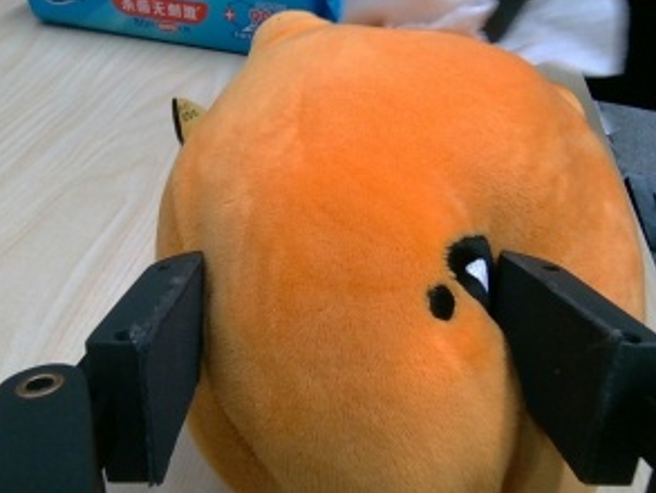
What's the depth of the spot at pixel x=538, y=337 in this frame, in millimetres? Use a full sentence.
The range from the camera to the spot at pixel x=538, y=337 is 80 millimeters.
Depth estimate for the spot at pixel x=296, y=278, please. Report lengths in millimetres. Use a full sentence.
The range from the camera to the spot at pixel x=296, y=278 is 77 millimeters.
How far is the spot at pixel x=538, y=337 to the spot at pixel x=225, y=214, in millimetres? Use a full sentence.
The spot at pixel x=538, y=337 and the spot at pixel x=225, y=214 sit about 57 millimeters from each other.
